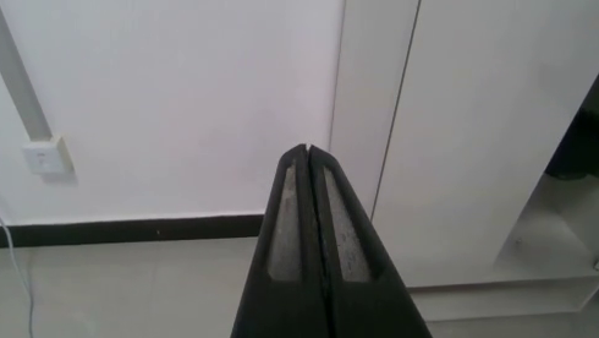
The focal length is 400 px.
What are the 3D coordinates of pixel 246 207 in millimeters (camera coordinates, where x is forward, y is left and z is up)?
(994, 136, -97)

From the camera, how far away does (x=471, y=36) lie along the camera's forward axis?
19.21 inches

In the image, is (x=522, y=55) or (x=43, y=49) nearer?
(x=522, y=55)

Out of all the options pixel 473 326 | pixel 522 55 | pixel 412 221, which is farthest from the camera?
pixel 473 326

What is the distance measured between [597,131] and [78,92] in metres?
1.02

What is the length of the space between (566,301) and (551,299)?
34 millimetres

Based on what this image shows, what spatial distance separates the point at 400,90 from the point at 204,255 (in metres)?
0.68

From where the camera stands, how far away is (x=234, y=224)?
1005 millimetres

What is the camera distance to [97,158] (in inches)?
33.56

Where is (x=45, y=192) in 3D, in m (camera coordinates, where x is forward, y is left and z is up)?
(0.885, 0.591, -0.055)

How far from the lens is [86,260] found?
3.115 ft

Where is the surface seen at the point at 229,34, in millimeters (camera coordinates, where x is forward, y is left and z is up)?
(746, 134, 252)

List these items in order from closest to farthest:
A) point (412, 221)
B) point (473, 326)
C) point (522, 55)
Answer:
point (522, 55) < point (412, 221) < point (473, 326)

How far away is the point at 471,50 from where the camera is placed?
49.9 centimetres

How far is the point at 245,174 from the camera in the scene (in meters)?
0.94

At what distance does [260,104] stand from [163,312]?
51.5 centimetres

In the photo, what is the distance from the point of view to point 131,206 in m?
0.94

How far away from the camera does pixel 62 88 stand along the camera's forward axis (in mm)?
754

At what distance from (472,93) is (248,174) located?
0.54m

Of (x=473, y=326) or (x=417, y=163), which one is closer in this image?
(x=417, y=163)

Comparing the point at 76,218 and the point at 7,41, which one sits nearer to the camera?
the point at 7,41

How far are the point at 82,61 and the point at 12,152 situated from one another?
277 millimetres

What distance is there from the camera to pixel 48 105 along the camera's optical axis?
770 millimetres
